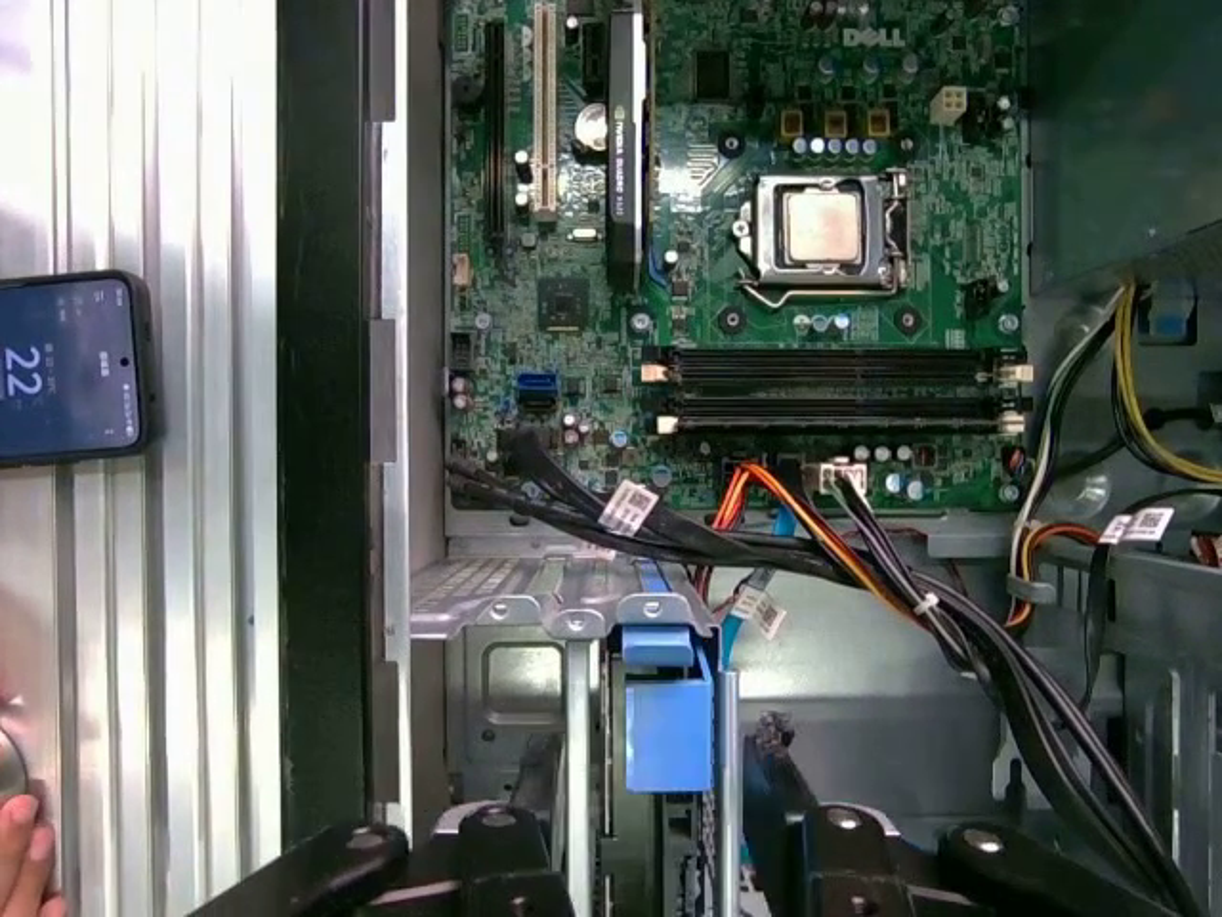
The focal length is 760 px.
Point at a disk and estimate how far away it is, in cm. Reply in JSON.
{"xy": [665, 715], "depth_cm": 17.9}
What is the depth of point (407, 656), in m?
0.172
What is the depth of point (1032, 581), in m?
0.293
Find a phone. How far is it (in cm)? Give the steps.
Location: (67, 369)
Endpoints: (67, 273), (82, 459)
Size in pixels = √((82 − 67)² + (459 − 273)²) = 187 px
Physical size ≈ 8.0 cm
Distance = focal length × physical size ÷ size in pixels = 760 × 8.0 ÷ 187 = 32.5 cm
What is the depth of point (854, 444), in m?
0.313
